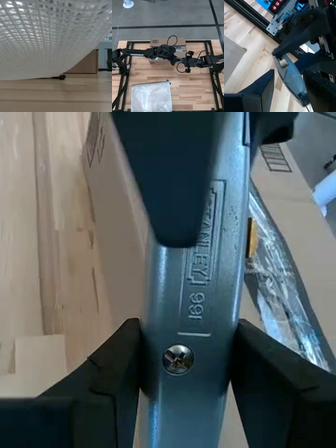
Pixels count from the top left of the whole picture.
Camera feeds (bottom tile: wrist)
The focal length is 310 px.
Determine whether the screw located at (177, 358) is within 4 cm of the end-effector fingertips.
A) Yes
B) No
A
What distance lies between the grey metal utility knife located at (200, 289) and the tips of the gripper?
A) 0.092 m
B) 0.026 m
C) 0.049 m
B
